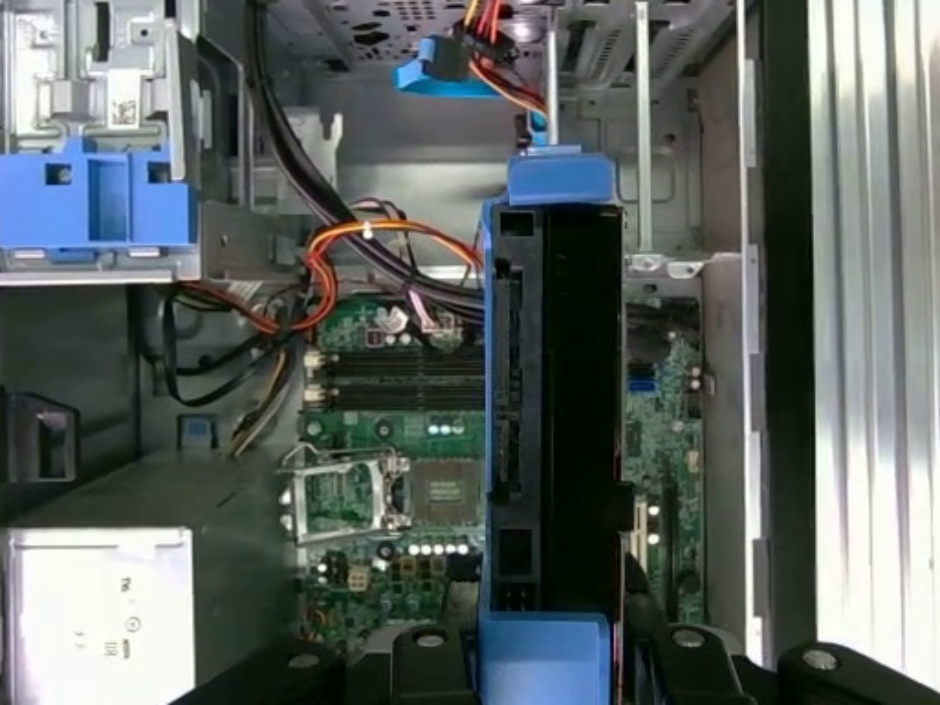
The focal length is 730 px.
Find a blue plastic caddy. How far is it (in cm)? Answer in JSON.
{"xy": [96, 191], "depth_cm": 29.6}
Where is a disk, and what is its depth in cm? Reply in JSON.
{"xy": [554, 385], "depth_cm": 12.9}
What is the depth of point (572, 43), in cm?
37.0
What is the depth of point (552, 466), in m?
0.13
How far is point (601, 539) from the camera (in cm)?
12.9
